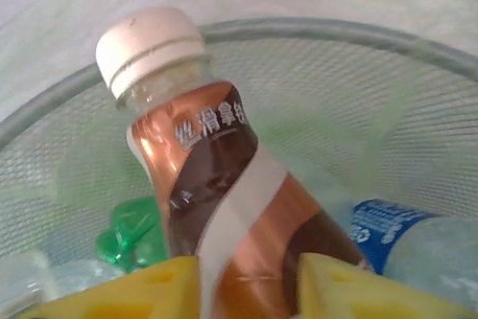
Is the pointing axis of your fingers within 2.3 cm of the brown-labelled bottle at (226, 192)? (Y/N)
Y
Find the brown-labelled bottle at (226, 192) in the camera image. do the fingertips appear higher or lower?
lower
